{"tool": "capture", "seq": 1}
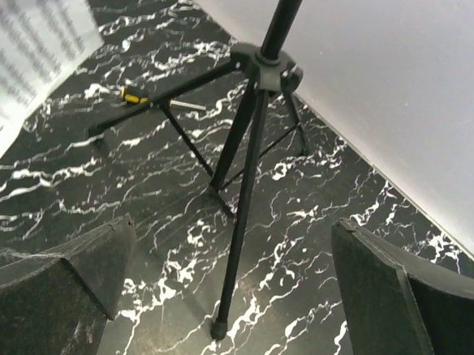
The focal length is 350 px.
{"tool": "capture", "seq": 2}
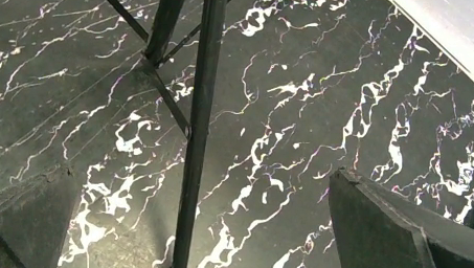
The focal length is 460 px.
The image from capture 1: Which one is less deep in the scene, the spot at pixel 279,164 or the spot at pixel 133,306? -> The spot at pixel 133,306
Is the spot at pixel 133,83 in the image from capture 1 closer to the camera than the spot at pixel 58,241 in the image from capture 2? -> No
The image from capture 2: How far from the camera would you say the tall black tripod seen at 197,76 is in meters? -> Around 0.274 meters
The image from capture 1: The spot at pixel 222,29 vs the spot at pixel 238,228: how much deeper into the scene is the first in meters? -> Around 0.420 meters
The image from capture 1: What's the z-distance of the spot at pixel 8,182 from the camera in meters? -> Around 0.484 meters
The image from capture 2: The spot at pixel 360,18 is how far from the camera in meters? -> Around 0.567 meters
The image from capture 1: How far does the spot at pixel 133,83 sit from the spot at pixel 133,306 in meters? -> Around 0.392 meters
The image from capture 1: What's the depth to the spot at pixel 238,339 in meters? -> Around 0.449 meters
